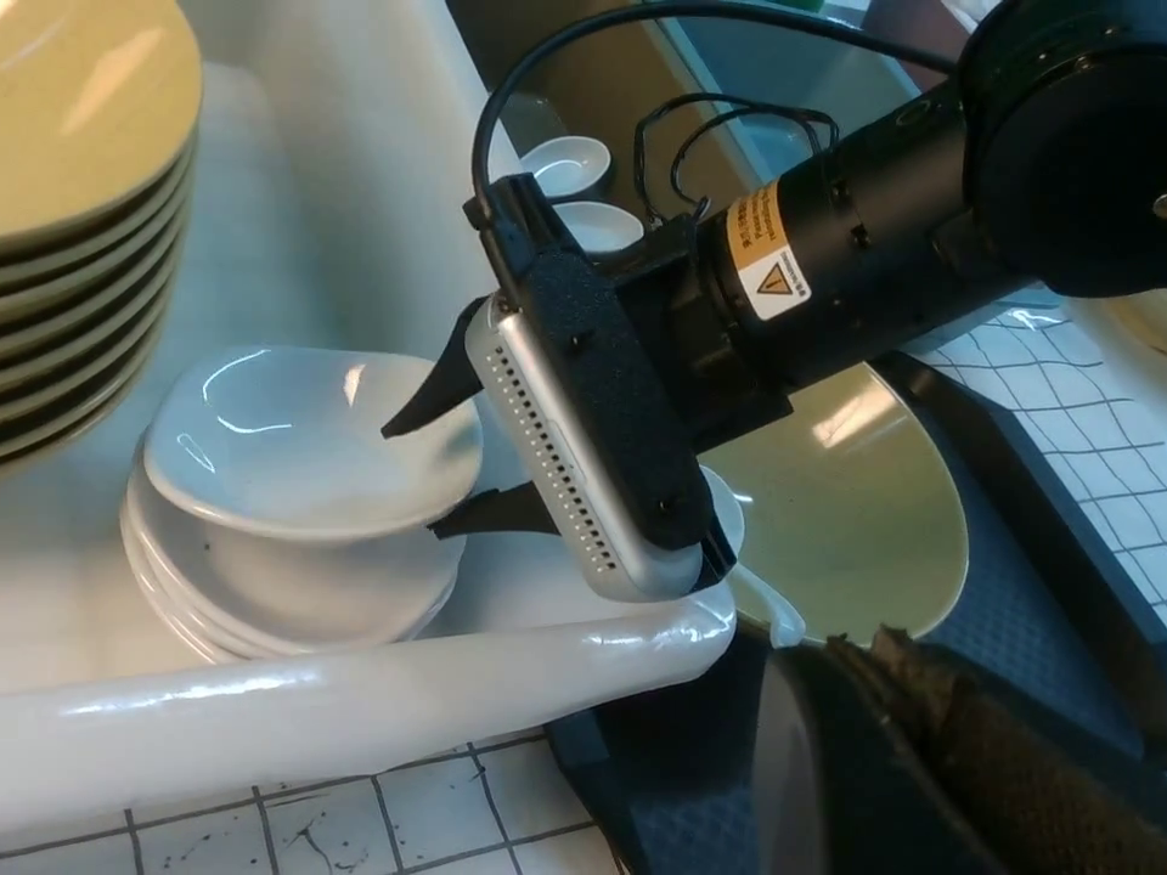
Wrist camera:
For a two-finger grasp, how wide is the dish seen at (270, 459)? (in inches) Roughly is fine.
About 5in.
